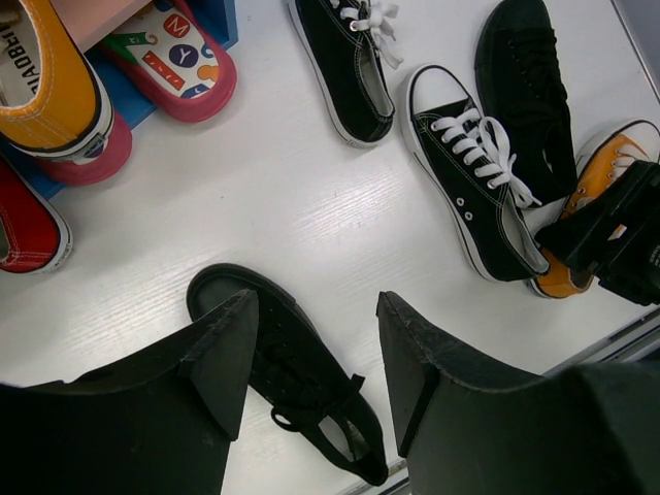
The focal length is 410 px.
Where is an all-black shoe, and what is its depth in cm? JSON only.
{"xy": [296, 375], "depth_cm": 35.2}
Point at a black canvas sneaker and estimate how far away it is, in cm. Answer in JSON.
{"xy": [461, 149], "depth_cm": 39.9}
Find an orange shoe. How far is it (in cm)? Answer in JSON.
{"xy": [605, 157], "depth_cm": 45.5}
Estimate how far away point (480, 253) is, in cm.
43.1
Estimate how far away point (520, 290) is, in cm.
46.7
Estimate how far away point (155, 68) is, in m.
0.37
